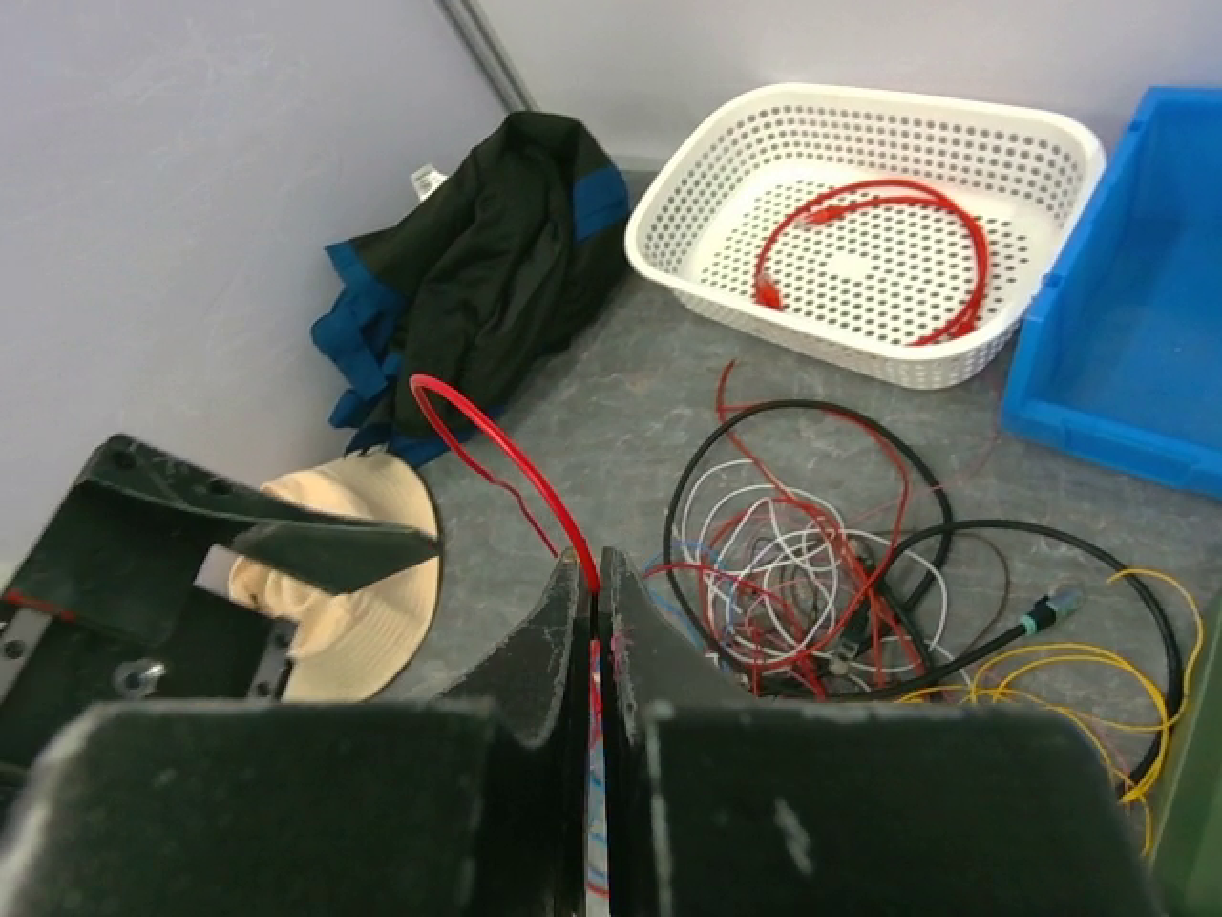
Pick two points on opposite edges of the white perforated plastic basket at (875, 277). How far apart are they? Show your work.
Physical size ≈ 24.1 cm
Edge pixels: (812, 356), (899, 95)
Size in pixels = √((899 − 812)² + (356 − 95)²) = 275 px
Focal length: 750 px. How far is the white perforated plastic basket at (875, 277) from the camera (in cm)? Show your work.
Depth = focal length × physical size ÷ size in pixels = 750 × 24.1 ÷ 275 = 65.7 cm
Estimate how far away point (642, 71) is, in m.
0.781
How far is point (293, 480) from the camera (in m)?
0.745
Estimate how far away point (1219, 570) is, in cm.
45.5
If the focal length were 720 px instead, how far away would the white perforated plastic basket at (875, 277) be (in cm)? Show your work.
Depth = focal length × physical size ÷ size in pixels = 720 × 24.1 ÷ 275 = 63.1 cm
